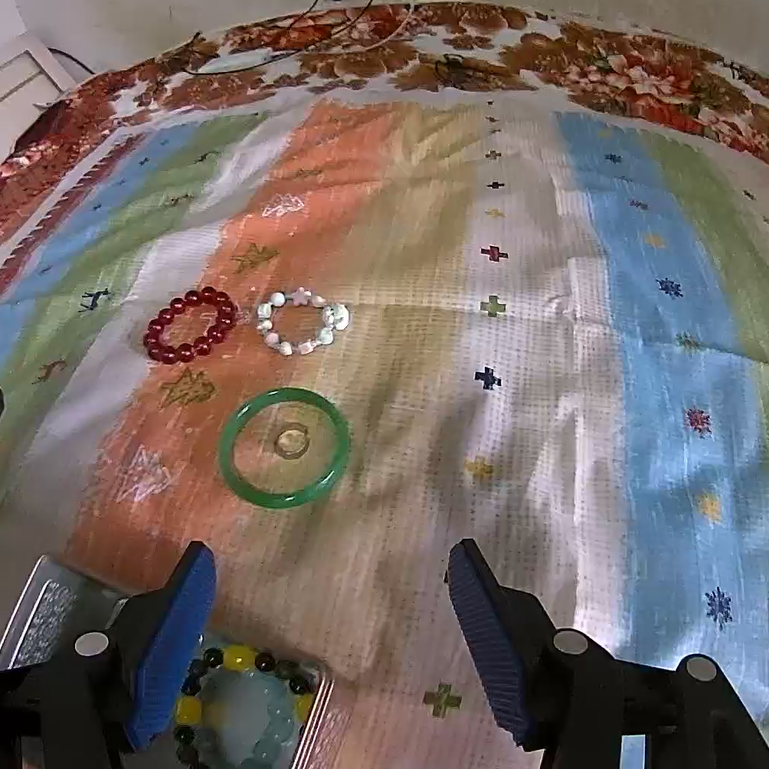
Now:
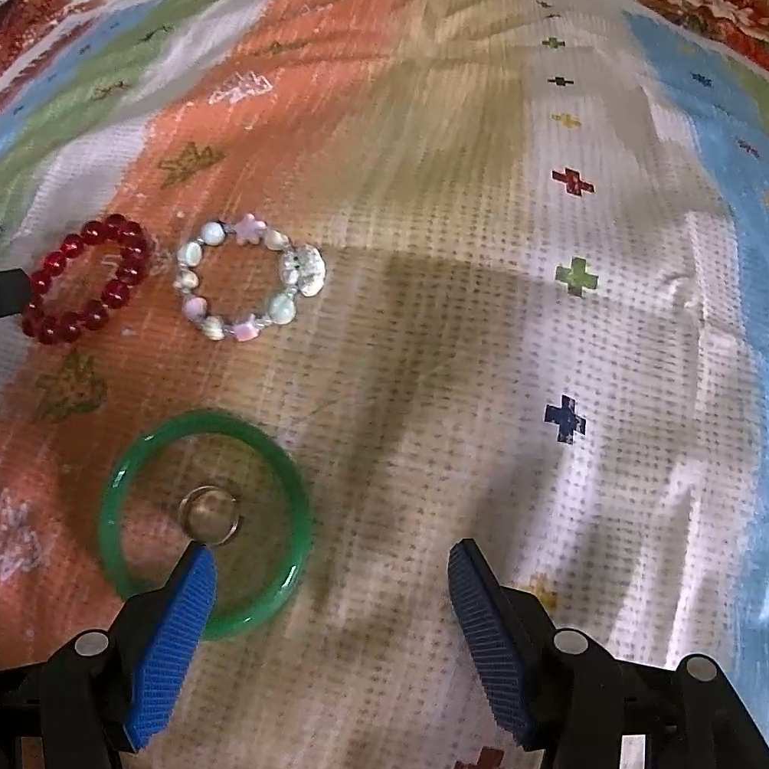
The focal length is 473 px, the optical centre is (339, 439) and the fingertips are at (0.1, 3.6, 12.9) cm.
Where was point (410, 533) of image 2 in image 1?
[404, 440]
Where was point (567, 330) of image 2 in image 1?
[487, 334]
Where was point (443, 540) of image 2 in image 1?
[423, 444]
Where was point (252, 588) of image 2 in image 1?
[314, 480]
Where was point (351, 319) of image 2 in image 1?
[365, 341]
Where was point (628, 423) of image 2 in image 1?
[528, 380]
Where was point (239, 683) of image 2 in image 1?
[307, 531]
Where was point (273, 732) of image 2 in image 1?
[329, 559]
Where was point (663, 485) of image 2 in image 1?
[554, 409]
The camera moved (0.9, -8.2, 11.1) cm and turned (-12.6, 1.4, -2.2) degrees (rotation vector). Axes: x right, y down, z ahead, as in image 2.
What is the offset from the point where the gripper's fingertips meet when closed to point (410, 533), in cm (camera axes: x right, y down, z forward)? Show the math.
Same point in image 1: (404, 440)
Lens distortion: small
With the camera's turn undone = (404, 440) rotated by (12.6, -1.4, 2.2) degrees = (396, 337)
Parallax in y = 337 - 533 = -196 px
Pixels from centre = 337 - 439 = -102 px
Depth = (focal length × move down - pixels from centre × move ahead) / parallax = (473 × (-8.2) - (-102) × 11.1) / (-196) = (-3878.6 - (-1132.2)) / (-196) = -2746.4 / (-196) = 14.0 cm
Right of the camera = (x - centre x) × depth / focal length = (410 - 339) × 14.0 / 473 = 2.1 cm
Down from the camera = (y - centre y) × depth / focal length = (533 - 439) × 14.0 / 473 = 2.8 cm
From the fingertips = (right, down, depth) - fingertips = (2.1, 2.8, 14.0) - (0.1, 3.6, 12.9) = (2.0, -0.8, 1.1) cm
If I closed now, would that point be between the fingertips? maybe
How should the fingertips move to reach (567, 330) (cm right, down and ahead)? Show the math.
Same point in image 1: (487, 334)
Lens distortion: noticeable, but triangulation still works here
With the camera's turn undone = (487, 334) rotated by (12.6, -1.4, 2.2) degrees = (491, 225)
Parallax in y = 225 - 330 = -105 px
Pixels from centre = 225 - 439 = -214 px
Depth = (focal length × move down - pixels from centre × move ahead) / parallax = (473 × (-8.2) - (-214) × 11.1) / (-105) = (-3878.6 - (-2375.4)) / (-105) = -1503.2 / (-105) = 14.3 cm
Right of the camera ≈ 7.7 cm
Down from the camera ≈ -3.7 cm
From the fingertips = (right, down, depth) - fingertips = (7.7, -3.7, 14.3) - (0.1, 3.6, 12.9) = (7.6, -7.3, 1.4) cm
If I closed now, would that point be between the fingertips? no
